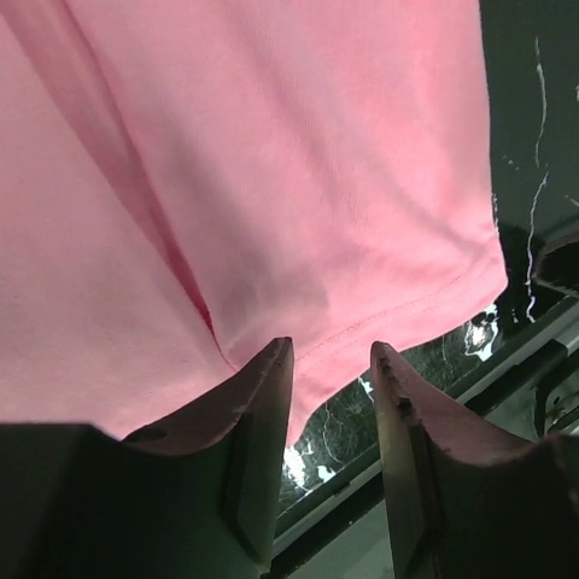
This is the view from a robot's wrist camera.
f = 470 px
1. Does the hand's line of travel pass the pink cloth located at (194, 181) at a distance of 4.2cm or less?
Nope.
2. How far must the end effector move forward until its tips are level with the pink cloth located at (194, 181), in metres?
Approximately 0.019m.
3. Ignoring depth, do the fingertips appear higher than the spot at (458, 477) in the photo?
Yep.
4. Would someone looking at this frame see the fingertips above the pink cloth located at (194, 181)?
Nope.
